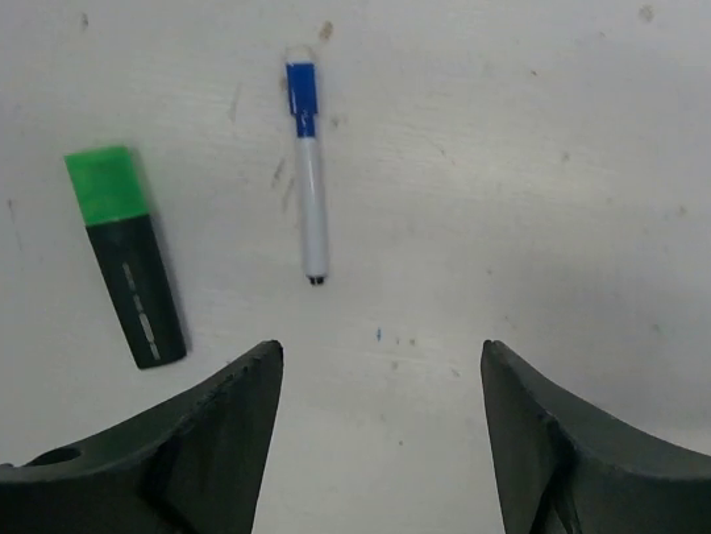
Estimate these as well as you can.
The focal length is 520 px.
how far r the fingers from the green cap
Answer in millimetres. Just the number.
165
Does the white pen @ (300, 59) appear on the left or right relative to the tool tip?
left
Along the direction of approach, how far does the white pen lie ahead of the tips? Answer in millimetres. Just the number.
148
